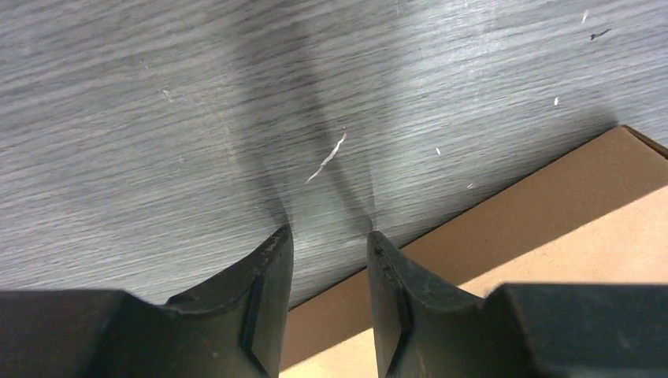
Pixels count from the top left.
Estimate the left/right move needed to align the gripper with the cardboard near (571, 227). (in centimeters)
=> right 9.1 cm
